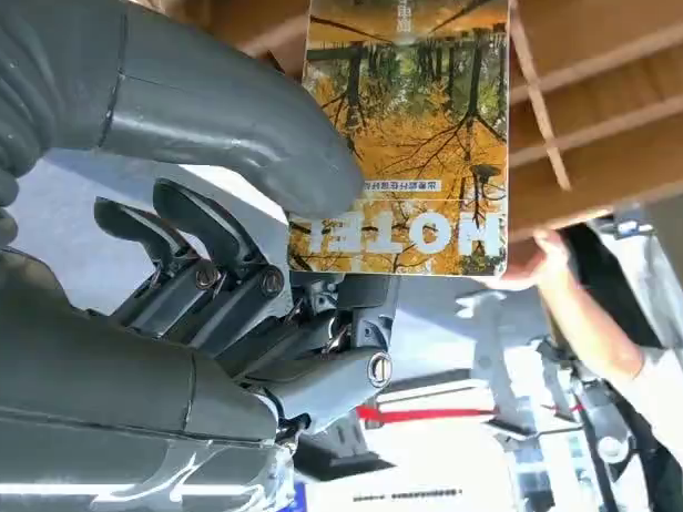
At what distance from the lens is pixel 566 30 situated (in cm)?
16.5

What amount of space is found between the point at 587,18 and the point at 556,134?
0.133 ft

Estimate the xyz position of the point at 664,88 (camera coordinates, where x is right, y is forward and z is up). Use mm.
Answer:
(115, 168, 60)

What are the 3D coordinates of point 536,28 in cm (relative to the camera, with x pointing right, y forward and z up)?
(7.0, 17.0, 8.2)

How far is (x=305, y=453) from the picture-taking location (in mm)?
1295

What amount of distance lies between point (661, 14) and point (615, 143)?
5.8 cm

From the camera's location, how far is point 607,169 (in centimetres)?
20.0

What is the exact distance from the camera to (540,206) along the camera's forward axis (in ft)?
0.69

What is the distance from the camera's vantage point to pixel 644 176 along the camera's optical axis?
0.630 feet

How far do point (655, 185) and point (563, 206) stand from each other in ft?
0.11

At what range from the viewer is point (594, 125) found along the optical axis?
177 millimetres

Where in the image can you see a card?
[398, 131]

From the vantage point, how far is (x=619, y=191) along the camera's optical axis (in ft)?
0.64

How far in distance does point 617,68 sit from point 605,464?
1843 mm

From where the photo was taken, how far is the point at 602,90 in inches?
6.97
